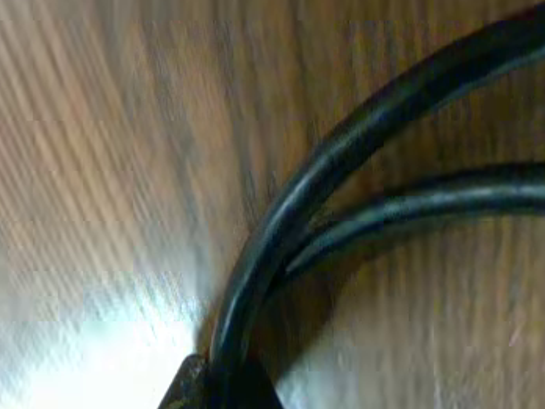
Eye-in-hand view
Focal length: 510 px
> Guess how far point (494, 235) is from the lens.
82mm
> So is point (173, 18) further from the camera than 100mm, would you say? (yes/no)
no
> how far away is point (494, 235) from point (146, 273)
58mm
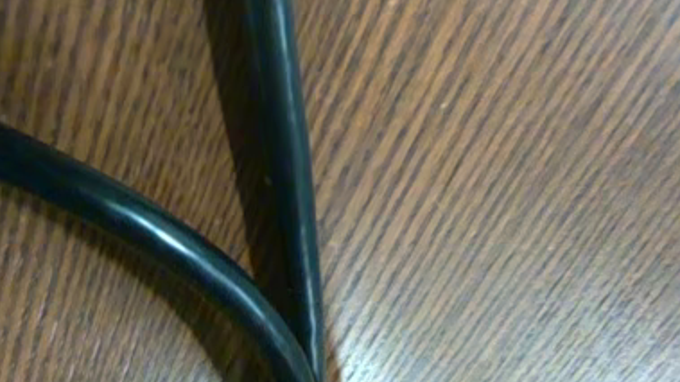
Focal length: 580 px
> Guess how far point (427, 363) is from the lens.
95mm
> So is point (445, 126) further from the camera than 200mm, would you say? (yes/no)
no
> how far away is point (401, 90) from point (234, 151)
22mm
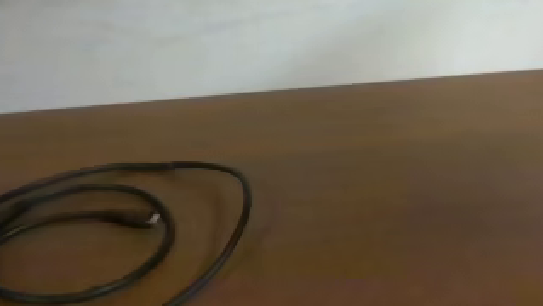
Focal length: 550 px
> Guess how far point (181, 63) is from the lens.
611mm
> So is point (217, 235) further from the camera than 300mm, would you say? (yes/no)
yes
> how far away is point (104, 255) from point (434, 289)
225mm
